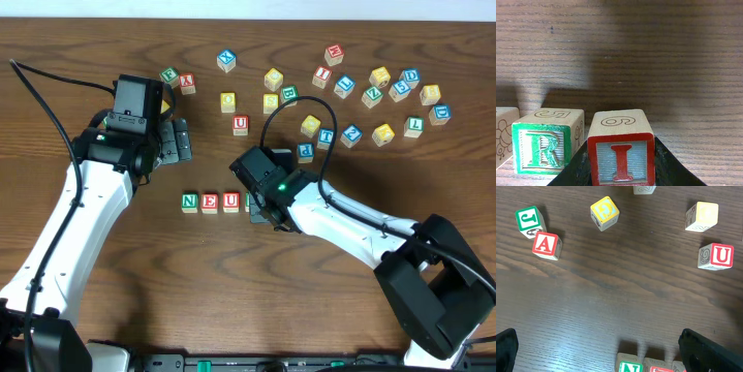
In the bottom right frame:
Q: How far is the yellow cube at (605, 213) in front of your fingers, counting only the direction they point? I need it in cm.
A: About 17.2cm
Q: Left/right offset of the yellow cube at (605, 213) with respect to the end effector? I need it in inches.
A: Right: 0.4in
